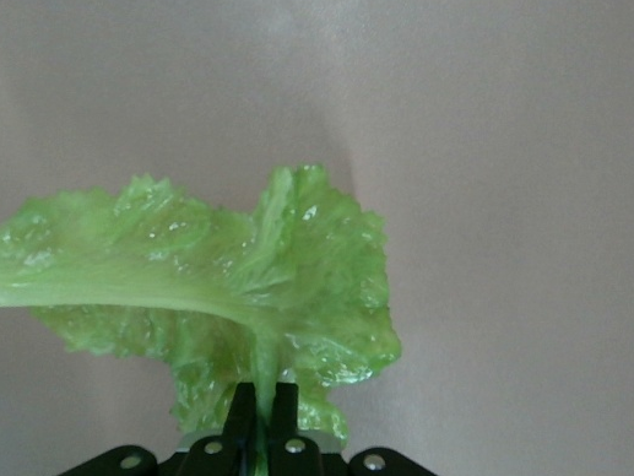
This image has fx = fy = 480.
[request] how far is the spot at column 537, row 272 from the spot at column 378, row 11 in real life
A rough figure will do.
[reply] The spot at column 378, row 11 and the spot at column 537, row 272 are 14 cm apart.
[request] Depth reading at the spot at column 329, row 223? A rough figure will do.
[reply] The range from the camera to the spot at column 329, row 223 is 14 cm.
[request] How far is the spot at column 329, row 223 from the spot at column 453, row 310? A rough figure will do.
[reply] The direct distance between the spot at column 329, row 223 and the spot at column 453, row 310 works out to 11 cm.
